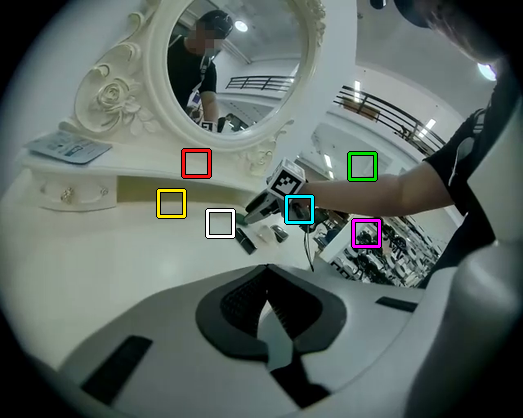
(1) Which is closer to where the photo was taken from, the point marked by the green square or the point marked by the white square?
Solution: point marked by the white square
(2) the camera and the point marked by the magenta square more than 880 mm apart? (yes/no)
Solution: yes
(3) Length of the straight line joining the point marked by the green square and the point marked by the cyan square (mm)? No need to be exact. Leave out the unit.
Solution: 3845
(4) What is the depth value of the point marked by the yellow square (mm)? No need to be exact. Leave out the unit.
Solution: 267
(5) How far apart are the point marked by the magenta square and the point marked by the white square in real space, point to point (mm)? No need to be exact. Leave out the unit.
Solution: 2967
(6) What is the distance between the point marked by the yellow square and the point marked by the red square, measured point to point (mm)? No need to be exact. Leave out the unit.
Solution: 141
